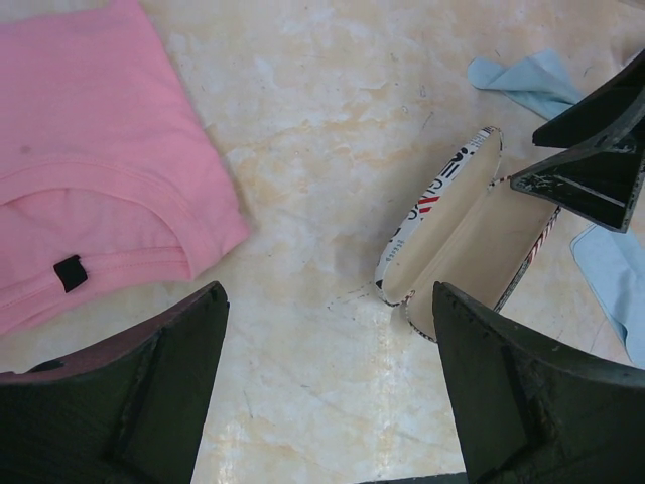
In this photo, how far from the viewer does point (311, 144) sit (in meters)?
0.31

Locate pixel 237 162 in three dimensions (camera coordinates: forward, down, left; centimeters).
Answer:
(29.0, -5.9, 6.7)

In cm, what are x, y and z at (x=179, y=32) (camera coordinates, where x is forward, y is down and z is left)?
(29.1, -15.7, 11.0)

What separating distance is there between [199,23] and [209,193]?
0.14m

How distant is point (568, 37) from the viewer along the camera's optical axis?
385mm

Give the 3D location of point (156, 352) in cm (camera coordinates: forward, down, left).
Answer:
(8.9, 2.5, 3.9)

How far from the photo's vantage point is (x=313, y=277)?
0.29 metres

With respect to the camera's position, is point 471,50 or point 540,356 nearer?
point 540,356

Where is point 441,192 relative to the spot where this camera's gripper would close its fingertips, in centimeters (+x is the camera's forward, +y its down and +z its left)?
(12.1, -5.4, -7.7)

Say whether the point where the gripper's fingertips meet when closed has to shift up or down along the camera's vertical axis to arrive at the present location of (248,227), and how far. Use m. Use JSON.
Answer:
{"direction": "up", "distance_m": 0.030}

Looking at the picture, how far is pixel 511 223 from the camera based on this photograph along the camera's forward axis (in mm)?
307

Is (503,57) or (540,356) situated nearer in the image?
(540,356)

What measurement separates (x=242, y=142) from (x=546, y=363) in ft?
0.86

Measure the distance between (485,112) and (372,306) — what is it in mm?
202

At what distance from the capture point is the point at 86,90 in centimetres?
24.9

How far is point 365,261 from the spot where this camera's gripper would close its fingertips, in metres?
0.16

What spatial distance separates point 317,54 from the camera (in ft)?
1.04

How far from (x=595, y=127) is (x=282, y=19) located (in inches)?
9.79

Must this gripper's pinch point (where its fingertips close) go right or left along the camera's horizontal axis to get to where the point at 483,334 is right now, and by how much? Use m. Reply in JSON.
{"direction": "right", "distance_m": 0.039}

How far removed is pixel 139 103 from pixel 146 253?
0.10 meters

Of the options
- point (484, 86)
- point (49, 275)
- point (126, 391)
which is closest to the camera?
point (126, 391)

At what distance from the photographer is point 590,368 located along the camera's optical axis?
0.07m

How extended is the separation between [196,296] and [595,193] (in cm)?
25.2

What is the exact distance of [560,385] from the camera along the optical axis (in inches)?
2.60

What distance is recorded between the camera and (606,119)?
0.880 feet

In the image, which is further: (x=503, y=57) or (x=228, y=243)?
(x=503, y=57)

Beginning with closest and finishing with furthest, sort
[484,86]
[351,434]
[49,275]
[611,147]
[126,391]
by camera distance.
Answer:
[126,391] < [611,147] < [49,275] < [351,434] < [484,86]
